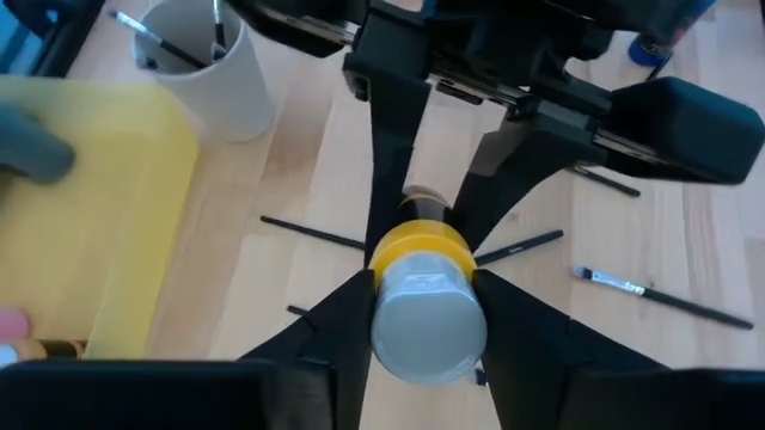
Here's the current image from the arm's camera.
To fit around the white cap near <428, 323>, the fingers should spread 0.025 m.
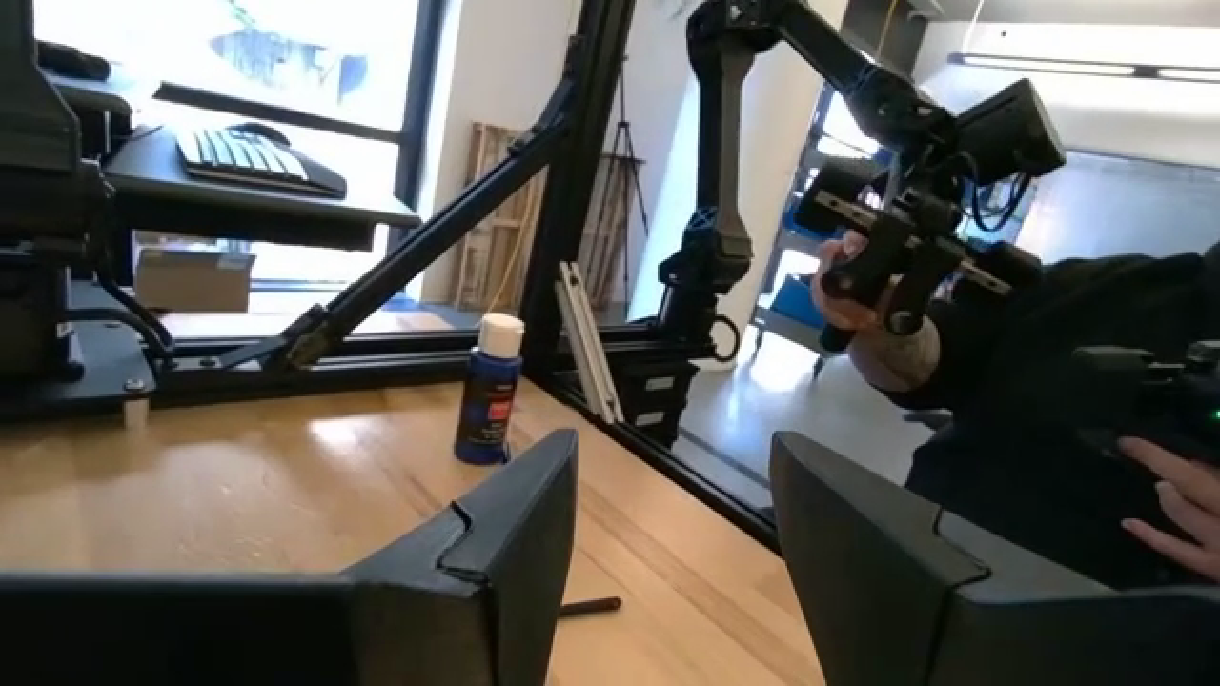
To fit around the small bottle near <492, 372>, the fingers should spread 0.031 m.
